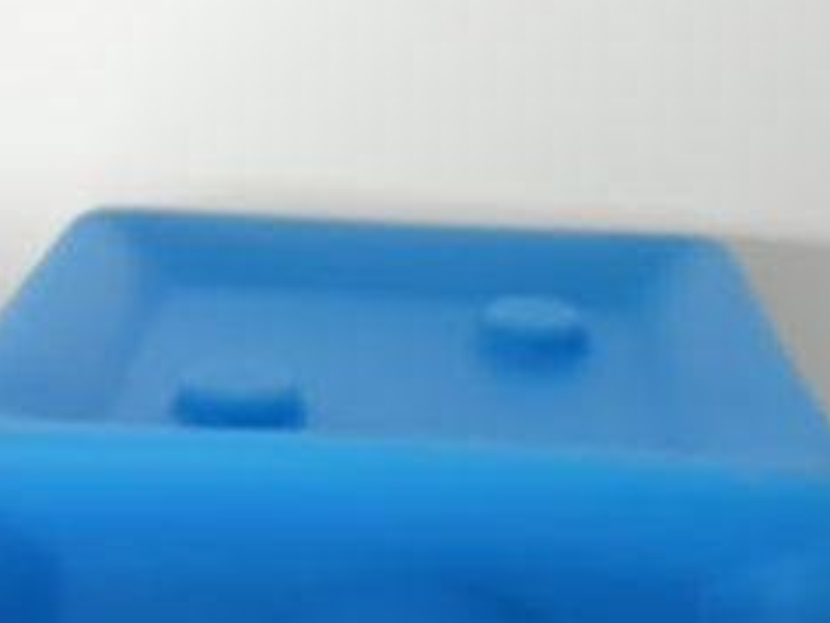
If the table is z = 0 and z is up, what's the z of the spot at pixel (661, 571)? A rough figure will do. It's 5 cm up.
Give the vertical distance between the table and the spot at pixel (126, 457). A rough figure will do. It's 5 cm up.
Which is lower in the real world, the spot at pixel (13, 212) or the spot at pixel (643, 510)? It's the spot at pixel (13, 212).
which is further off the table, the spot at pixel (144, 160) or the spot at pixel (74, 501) It's the spot at pixel (74, 501).
